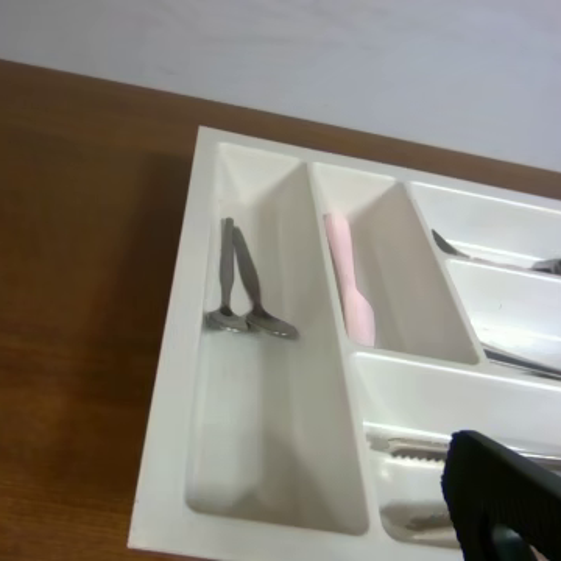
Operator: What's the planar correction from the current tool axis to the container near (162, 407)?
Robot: 0.7 inches left, then 2.7 inches down
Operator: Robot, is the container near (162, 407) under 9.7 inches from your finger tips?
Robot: yes
